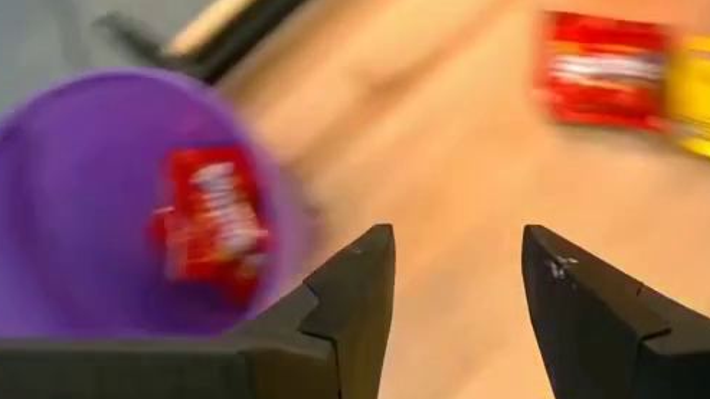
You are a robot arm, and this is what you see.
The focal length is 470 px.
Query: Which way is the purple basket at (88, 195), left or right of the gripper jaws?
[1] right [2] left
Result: [2] left
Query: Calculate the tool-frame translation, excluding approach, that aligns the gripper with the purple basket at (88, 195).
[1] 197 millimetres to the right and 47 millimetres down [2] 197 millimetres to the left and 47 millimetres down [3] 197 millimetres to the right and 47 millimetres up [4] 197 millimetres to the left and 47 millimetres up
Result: [2] 197 millimetres to the left and 47 millimetres down
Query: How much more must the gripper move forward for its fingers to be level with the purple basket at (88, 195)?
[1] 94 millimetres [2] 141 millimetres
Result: [2] 141 millimetres
